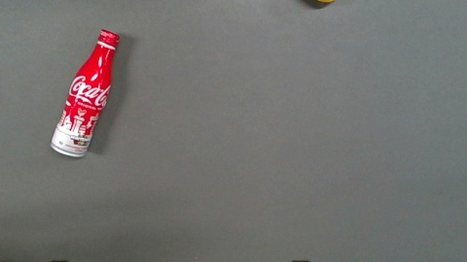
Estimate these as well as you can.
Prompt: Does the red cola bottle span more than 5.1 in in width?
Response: No.

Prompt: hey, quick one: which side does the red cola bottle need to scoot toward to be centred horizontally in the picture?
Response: Right.

